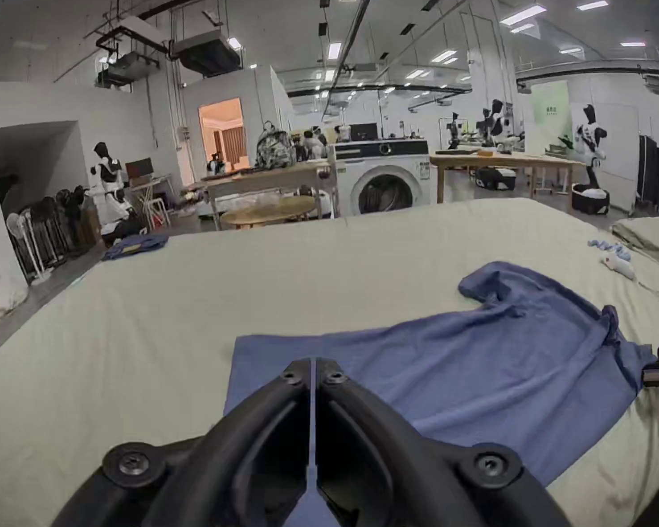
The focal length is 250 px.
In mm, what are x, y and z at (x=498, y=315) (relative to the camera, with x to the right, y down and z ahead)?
(289, 91, 370)

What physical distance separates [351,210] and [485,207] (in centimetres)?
78.5

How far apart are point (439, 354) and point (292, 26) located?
9557mm

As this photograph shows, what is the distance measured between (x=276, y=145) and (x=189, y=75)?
5.881 m

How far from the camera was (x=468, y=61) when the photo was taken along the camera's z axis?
473.3 cm

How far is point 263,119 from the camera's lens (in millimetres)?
5329

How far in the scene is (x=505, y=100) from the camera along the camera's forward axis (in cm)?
456.4

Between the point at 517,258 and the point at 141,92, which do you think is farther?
the point at 141,92

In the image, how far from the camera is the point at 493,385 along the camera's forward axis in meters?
0.273

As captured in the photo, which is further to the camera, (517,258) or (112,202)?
(112,202)

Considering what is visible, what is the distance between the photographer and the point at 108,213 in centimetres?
268.1

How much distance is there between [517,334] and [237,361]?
1.454 feet

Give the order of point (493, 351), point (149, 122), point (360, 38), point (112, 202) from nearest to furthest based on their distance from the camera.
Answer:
point (493, 351) → point (112, 202) → point (149, 122) → point (360, 38)

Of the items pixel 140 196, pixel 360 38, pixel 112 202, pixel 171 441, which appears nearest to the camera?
pixel 171 441

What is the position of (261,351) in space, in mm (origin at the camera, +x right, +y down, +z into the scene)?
(-101, 135, 361)

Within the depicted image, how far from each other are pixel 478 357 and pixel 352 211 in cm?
127.6

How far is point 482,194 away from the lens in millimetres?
3702

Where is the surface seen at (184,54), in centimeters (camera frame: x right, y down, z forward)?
(-279.9, -413.6, 330.0)

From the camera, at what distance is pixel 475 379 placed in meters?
0.288

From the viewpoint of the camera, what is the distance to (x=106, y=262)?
717 millimetres

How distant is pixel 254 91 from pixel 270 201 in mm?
4928

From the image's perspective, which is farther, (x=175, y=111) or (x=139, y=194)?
(x=175, y=111)

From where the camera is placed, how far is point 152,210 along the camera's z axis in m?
3.472
